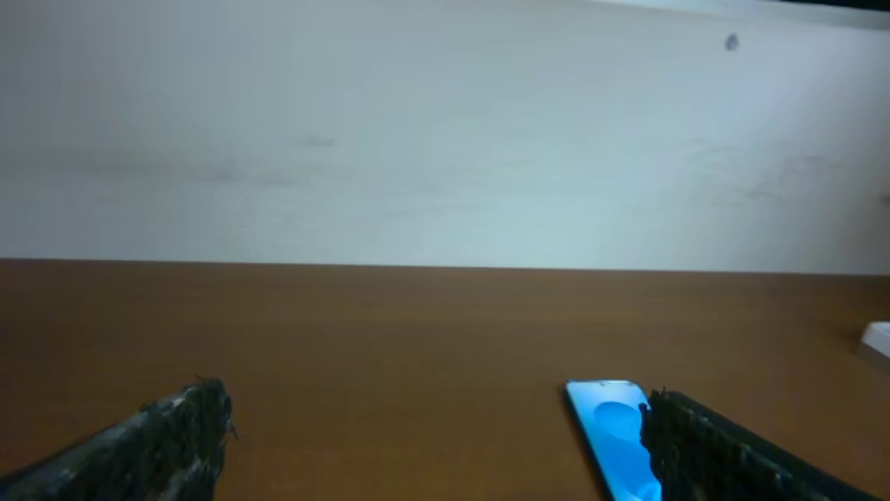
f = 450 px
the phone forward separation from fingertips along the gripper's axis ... 23.5 cm
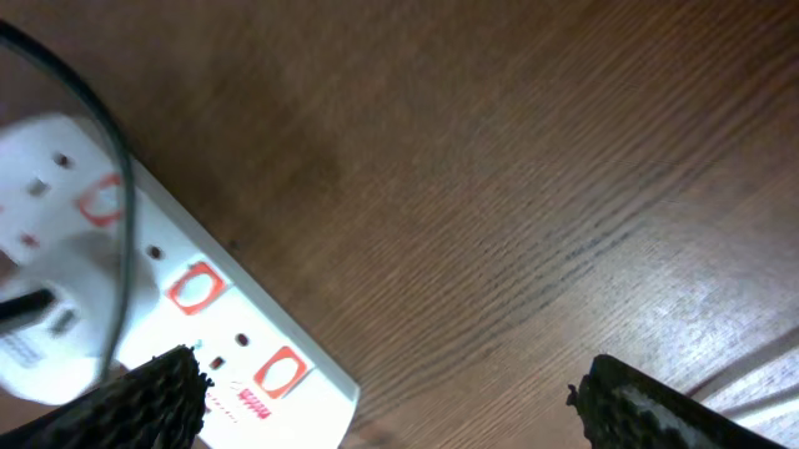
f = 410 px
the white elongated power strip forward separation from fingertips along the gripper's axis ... 6.4 cm
